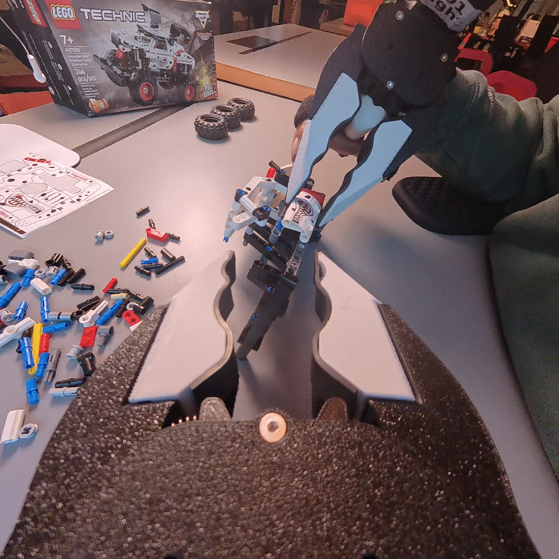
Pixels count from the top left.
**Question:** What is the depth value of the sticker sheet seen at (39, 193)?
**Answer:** 26.5 cm

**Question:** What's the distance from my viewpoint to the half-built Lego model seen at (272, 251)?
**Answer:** 18.6 cm

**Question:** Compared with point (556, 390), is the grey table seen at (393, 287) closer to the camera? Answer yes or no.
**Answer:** no

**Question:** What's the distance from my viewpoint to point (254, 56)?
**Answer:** 68.2 cm

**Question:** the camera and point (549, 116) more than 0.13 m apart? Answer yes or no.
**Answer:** yes

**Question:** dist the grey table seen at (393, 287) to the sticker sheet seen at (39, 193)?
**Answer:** 40.9 cm

